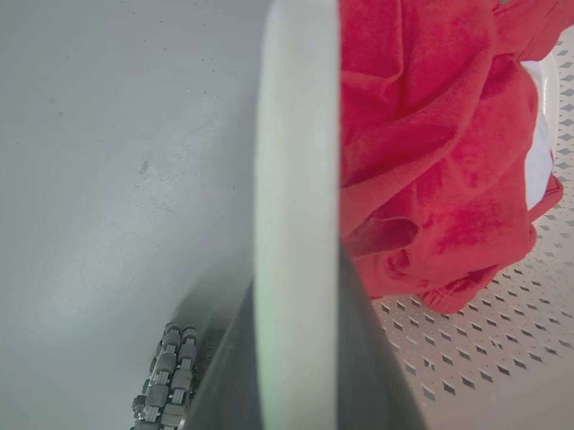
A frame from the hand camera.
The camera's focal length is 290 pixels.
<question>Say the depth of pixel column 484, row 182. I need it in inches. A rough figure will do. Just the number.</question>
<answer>6</answer>
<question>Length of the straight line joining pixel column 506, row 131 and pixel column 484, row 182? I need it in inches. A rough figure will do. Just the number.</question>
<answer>1</answer>
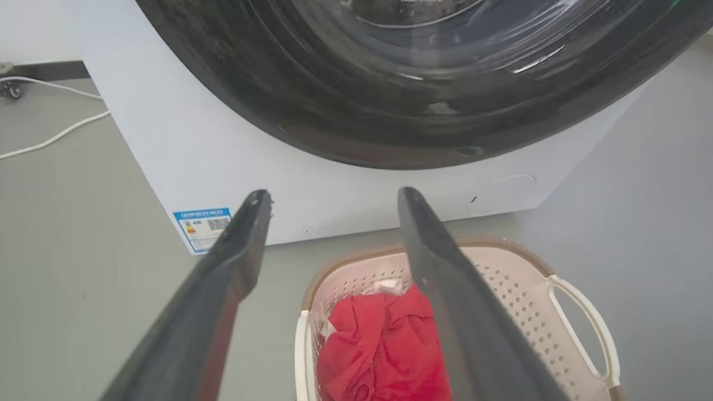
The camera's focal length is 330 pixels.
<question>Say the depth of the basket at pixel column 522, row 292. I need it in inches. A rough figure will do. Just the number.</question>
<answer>17</answer>
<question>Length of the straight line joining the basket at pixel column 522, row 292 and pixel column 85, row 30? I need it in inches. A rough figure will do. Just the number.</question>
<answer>21</answer>
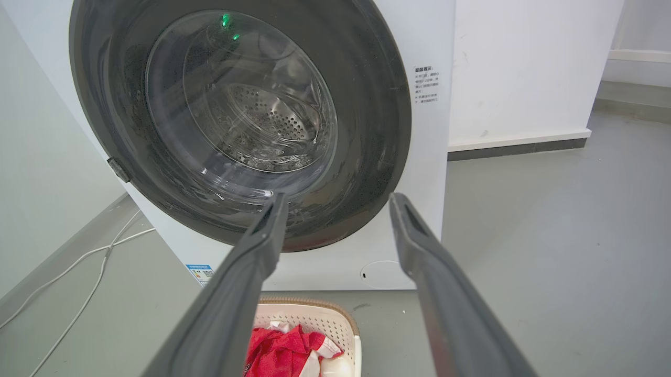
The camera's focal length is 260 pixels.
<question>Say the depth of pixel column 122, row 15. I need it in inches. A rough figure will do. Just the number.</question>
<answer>12</answer>
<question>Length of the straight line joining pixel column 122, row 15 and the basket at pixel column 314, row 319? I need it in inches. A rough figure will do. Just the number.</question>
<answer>23</answer>
